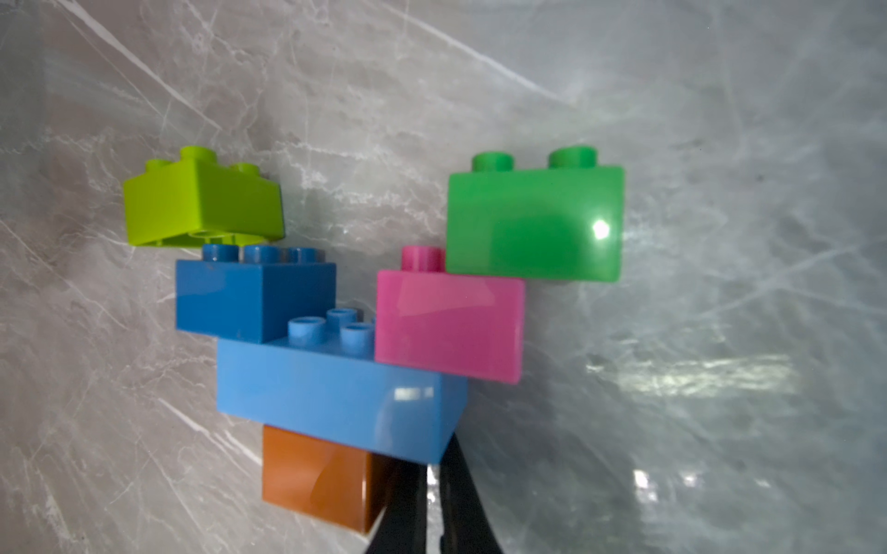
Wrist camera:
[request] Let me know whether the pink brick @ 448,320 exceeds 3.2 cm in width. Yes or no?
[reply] no
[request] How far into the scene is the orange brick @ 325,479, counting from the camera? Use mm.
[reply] approximately 75 mm
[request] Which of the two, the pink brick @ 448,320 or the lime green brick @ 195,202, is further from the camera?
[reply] the lime green brick
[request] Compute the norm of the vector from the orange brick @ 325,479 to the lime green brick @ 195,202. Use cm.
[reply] approximately 7.9 cm
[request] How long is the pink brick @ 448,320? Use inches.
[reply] approximately 1.2 in
